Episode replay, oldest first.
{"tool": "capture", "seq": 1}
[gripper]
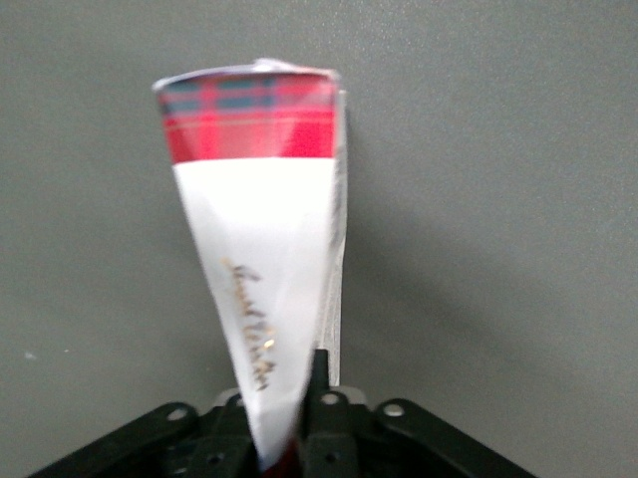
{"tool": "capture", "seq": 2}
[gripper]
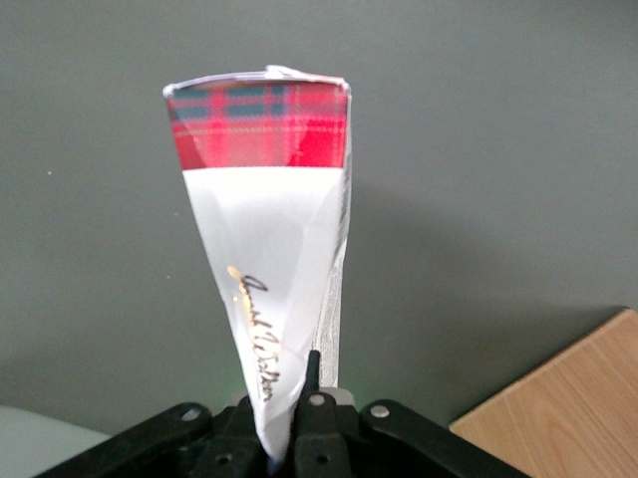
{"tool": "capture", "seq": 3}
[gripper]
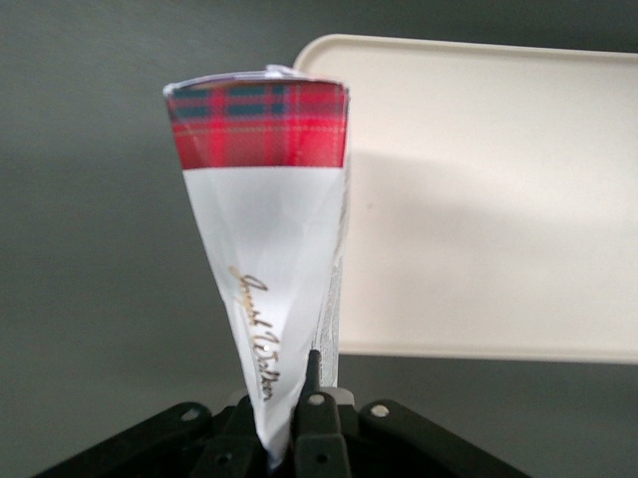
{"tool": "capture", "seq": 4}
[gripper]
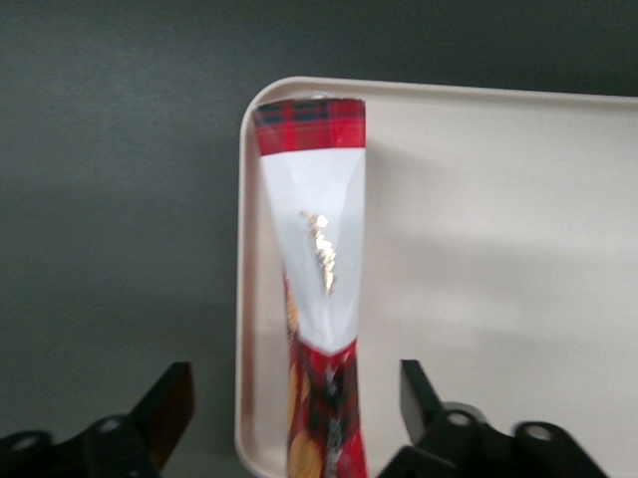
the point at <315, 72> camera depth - 23 centimeters.
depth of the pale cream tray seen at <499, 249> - 25 centimeters.
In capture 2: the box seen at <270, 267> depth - 8 centimeters.
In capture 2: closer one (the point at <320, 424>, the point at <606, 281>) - The point at <320, 424>.
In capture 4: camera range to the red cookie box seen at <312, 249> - 14 centimeters.
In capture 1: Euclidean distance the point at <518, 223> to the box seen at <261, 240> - 13 centimeters.
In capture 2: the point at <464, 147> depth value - 52 centimeters.
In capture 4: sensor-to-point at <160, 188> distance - 24 centimeters.
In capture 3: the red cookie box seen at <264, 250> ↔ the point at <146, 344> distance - 33 centimeters.
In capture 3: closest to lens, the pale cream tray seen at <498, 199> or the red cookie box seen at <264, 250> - The red cookie box.
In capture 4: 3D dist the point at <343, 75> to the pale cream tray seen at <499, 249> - 15 centimeters.
